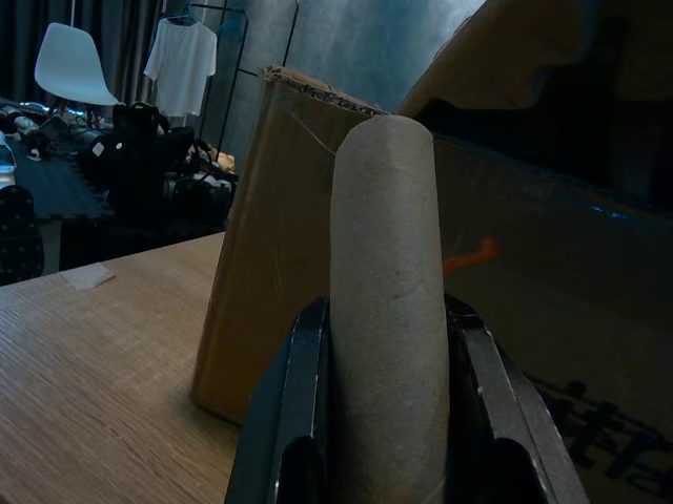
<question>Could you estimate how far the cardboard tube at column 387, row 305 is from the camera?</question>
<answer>0.077 metres</answer>
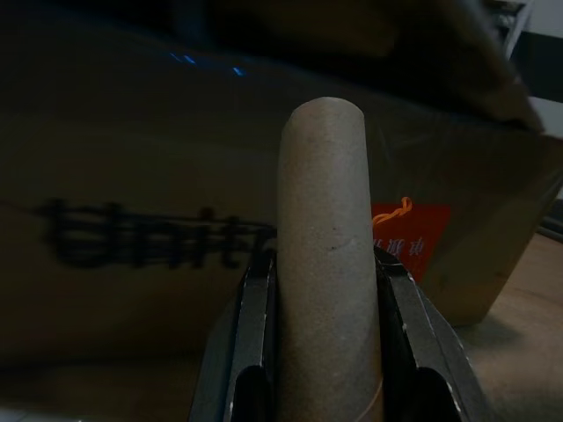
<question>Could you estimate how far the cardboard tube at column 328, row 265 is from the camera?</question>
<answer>0.076 metres</answer>
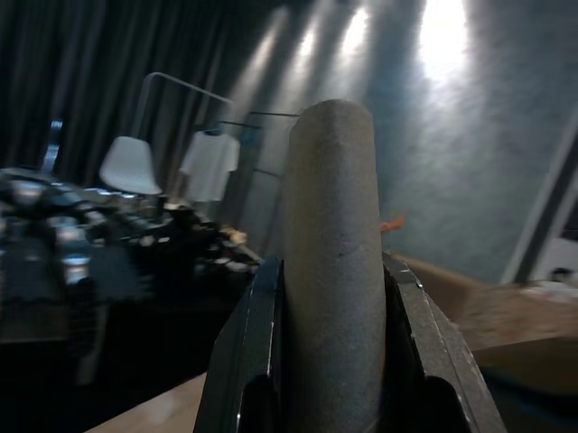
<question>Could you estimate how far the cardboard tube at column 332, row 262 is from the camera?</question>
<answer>0.077 metres</answer>
